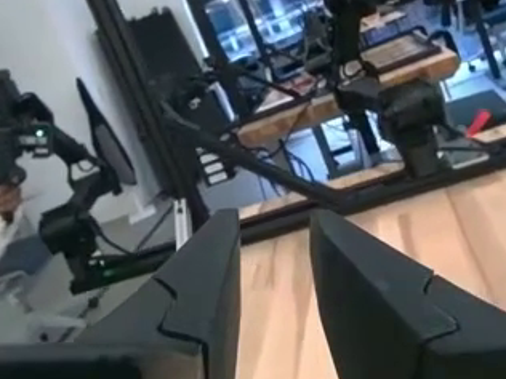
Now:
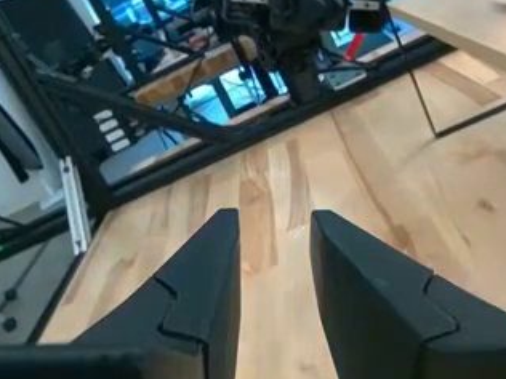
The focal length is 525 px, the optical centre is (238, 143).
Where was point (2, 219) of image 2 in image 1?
[112, 245]
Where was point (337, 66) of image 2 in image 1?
[456, 143]
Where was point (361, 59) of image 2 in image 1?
[481, 137]
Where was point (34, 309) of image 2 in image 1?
hidden
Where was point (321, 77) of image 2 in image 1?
[439, 154]
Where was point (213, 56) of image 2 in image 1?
[319, 104]
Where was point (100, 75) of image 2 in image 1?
[205, 108]
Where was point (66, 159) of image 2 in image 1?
[181, 200]
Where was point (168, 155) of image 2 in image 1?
[274, 209]
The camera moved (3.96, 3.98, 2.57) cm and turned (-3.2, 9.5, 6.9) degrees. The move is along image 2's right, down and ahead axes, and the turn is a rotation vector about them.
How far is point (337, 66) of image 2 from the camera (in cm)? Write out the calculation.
Same point in image 1: (456, 143)
Lens distortion: small
Corrected for the turn = (456, 143) rotated by (3.2, -9.5, -6.9) degrees = (357, 95)
Disparity in y = 95 - 66 = 29 px
Pixels from centre = 95 - 143 = -48 px
Depth = (focal length × move down - pixels from centre × move ahead) / disparity = (525 × 3.98 - (-48) × 2.57) / 29 = (2089.5 - (-123.36)) / 29 = 2212.86 / 29 = 76.3 cm
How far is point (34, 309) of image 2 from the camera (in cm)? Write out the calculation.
Same point in image 1: hidden, so can't triangulate
Depth ≈ 62.4 cm
